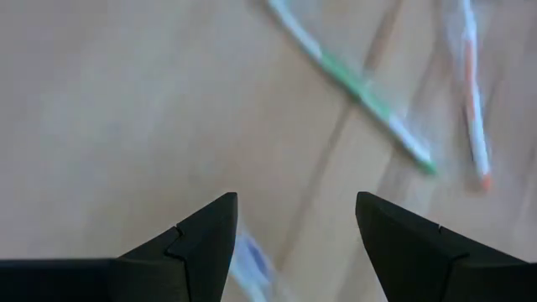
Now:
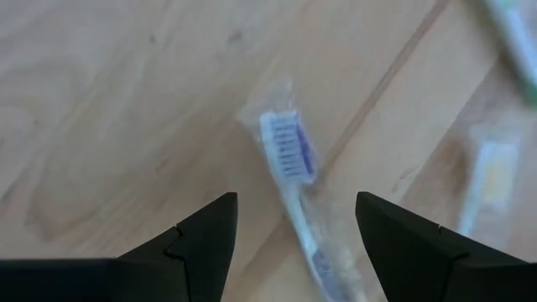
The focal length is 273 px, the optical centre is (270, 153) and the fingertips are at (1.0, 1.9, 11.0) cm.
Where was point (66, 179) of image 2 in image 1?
out of view
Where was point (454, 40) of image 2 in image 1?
[359, 143]
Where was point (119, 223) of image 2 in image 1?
out of view
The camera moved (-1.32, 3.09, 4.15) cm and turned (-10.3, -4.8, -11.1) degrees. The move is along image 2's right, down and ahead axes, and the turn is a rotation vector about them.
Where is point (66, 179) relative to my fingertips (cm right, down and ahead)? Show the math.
Match in image 1: out of view, so can't triangulate
Depth ~ 9.9 cm
Right of the camera = (x - centre x) * depth / focal length = (66 - 270) * 9.9 / 273 = -7.4 cm
Down from the camera = (y - centre y) * depth / focal length = (179 - 153) * 9.9 / 273 = 0.9 cm
From the fingertips = (right, down, depth) - fingertips = (-7.4, 0.9, 9.9) - (1.0, 1.9, 11.0) = (-8.4, -1.0, -1.1) cm
If I closed now, would that point be between the fingertips? no
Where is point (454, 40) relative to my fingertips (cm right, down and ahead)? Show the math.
Match in image 1: (359, 143)
Lens distortion: small
Corrected for the turn = (359, 143) rotated by (10.3, 4.8, 11.1) degrees = (392, 113)
Shift in y = 113 - 40 = 73 px
Pixels from centre = 113 - 153 = -40 px
Depth = (focal length * move down - pixels from centre * move ahead) / shift = (273 * 3.09 - (-40) * 4.15) / 73 = (843.57 - (-166)) / 73 = 1009.57 / 73 = 13.8 cm
Right of the camera = (x - centre x) * depth / focal length = (454 - 270) * 13.8 / 273 = 9.3 cm
Down from the camera = (y - centre y) * depth / focal length = (40 - 153) * 13.8 / 273 = -5.7 cm
From the fingertips = (right, down, depth) - fingertips = (9.3, -5.7, 13.8) - (1.0, 1.9, 11.0) = (8.3, -7.6, 2.8) cm
If I closed now, would that point be between the fingertips? no
